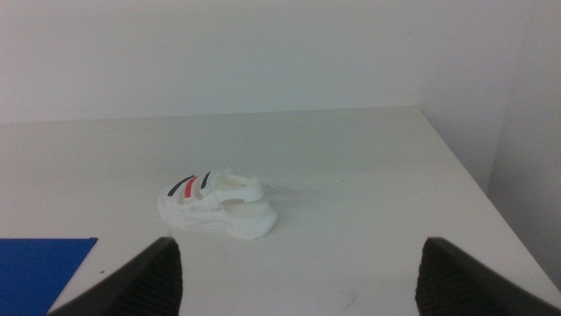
I want to know how far the point at (188,107) is from the camera. I need it in inches. Just the number. 25.3
I want to know how far the point at (186,231) is from the camera. I need it in inches. Just the number. 15.3
I want to know how far the point at (54,257) is from the camera. I need it in inches. Just the number. 14.4
I want to know how far the point at (205,69) is from the camera. I need it in inches. Just the number. 24.2
I want to know how far the point at (186,199) is from the camera. I need it in inches. Just the number. 15.0
I want to know how far the point at (280,188) is from the camera. I need it in inches. Just the number. 17.5
Given 30 in, is the point at (408,38) nearer the camera than that? Reply YES or NO. YES
